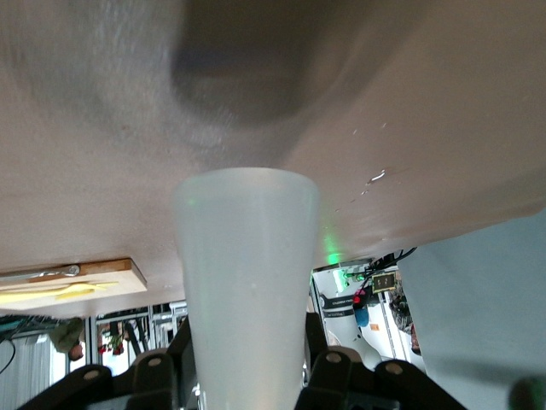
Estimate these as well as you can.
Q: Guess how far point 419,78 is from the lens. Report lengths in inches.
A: Point 419,78 sits about 6.3 in away.
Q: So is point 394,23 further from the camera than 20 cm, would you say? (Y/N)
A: N.
